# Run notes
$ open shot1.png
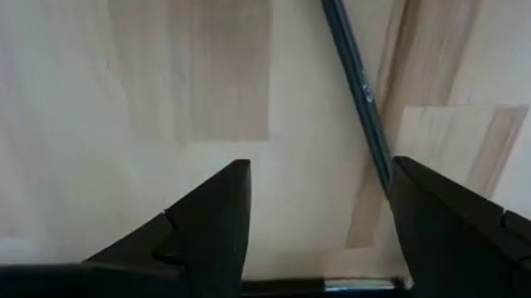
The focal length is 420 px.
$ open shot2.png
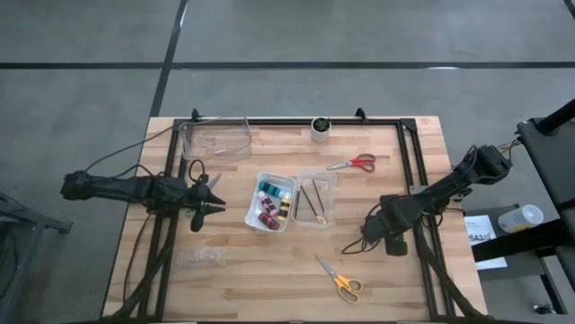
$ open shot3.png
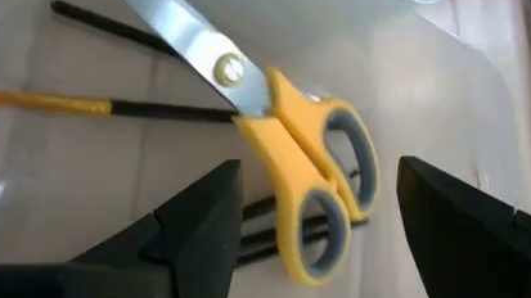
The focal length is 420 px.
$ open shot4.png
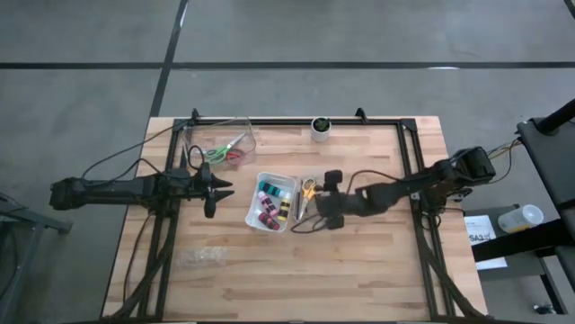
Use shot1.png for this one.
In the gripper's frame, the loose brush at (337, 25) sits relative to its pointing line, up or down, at thirty-six millimetres up.
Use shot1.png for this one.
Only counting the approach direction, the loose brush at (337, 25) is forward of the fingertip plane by twenty-six millimetres.
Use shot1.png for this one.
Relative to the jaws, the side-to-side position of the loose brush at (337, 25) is three millimetres right.
